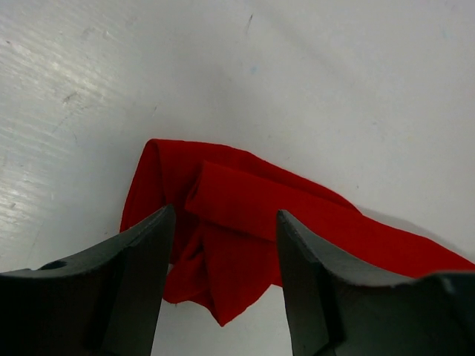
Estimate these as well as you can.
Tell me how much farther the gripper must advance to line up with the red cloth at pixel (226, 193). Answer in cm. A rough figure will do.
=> 4
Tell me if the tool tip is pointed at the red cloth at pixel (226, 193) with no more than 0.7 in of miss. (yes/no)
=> No.
